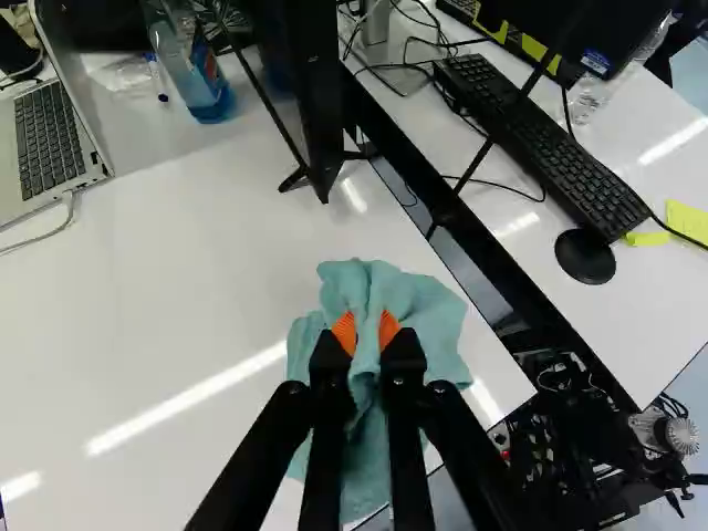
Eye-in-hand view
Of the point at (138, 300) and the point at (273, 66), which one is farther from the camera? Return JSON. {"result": "point at (138, 300)"}
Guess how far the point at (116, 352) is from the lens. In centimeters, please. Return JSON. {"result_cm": 32.2}
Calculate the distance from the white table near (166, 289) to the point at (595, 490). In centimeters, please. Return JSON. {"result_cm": 120.6}
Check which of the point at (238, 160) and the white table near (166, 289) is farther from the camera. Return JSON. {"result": "point at (238, 160)"}
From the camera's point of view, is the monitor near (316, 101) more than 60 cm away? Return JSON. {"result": false}
